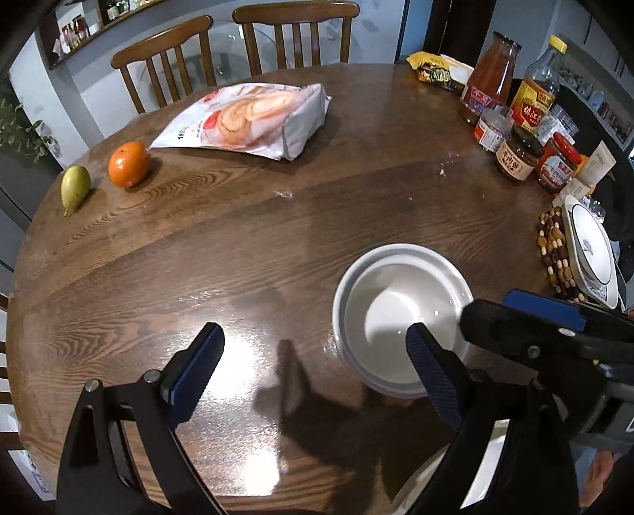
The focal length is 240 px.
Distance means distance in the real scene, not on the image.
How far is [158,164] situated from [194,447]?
32.0 centimetres

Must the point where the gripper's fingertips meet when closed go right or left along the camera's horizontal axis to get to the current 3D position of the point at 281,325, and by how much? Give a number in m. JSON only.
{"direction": "left", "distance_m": 0.027}

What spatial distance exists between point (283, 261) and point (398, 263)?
96 millimetres

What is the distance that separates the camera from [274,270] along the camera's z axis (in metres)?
0.194

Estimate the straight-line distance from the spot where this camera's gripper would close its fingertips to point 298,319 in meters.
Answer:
0.050

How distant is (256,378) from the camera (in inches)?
6.19

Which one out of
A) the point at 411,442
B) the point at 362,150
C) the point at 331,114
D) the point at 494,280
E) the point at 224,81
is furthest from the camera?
the point at 224,81

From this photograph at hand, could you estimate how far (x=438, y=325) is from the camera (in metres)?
0.138

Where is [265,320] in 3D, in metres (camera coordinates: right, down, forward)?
(-0.040, 0.046, 0.177)

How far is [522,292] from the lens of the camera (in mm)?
108

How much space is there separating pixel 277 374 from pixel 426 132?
0.340m

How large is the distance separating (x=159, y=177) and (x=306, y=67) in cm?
35.1

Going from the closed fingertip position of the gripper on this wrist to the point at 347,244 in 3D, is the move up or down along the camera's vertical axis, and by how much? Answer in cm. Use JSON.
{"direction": "up", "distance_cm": 4.7}

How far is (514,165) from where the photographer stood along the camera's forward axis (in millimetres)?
225

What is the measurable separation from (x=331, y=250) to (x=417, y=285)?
79 millimetres

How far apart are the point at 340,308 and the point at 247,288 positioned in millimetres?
95

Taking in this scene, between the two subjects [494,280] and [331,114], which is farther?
[331,114]

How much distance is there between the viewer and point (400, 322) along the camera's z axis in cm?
17.2

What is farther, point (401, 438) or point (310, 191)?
point (310, 191)

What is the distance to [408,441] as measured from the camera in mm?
136

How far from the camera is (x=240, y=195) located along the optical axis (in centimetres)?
22.7

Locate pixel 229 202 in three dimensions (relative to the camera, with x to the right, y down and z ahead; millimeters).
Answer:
(-87, -56, 223)

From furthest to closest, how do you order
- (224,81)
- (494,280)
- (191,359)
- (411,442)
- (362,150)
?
(224,81)
(362,150)
(494,280)
(411,442)
(191,359)

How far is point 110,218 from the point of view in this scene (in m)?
0.218

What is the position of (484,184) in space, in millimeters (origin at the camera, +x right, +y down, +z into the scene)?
(209, -94, 246)

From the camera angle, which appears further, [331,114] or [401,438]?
[331,114]

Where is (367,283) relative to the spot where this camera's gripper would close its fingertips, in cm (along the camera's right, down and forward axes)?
(2.9, -2.0, 0.9)
